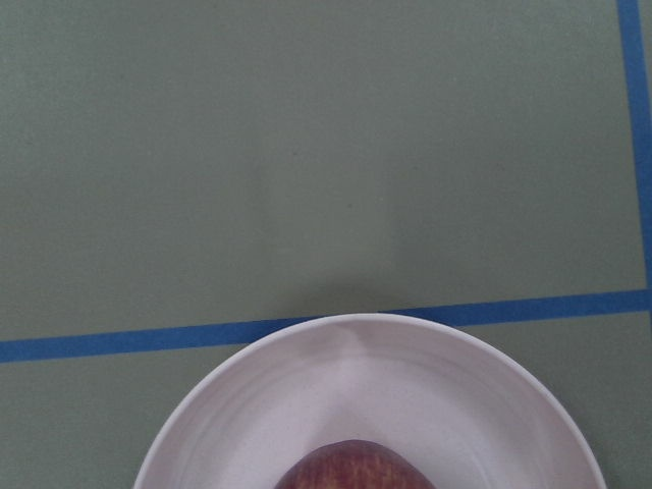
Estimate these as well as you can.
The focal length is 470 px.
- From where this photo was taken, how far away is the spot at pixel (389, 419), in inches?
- 8.3 inches.
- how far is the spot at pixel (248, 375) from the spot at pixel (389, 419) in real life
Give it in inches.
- 2.6 inches.
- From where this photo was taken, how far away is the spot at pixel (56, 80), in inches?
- 8.9 inches.
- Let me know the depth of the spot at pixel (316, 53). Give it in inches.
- 8.8 inches.
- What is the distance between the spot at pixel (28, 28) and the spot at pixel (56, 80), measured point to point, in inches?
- 1.2 inches.
